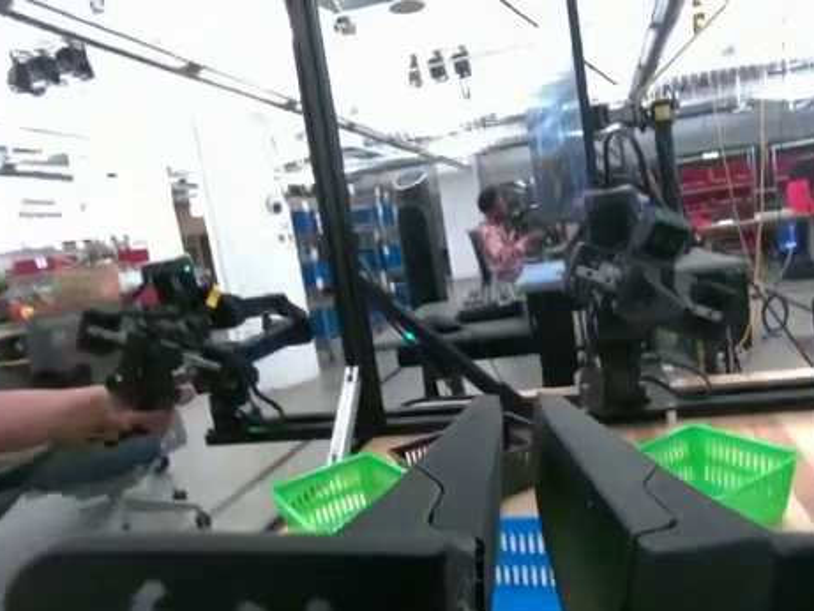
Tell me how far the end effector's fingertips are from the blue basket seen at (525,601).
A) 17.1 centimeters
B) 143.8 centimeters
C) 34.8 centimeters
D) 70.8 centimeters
C
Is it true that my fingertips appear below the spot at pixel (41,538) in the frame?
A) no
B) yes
A
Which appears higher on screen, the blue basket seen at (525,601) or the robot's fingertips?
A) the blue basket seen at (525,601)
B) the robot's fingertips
B
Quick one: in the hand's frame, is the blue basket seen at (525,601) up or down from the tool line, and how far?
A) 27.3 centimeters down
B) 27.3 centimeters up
A
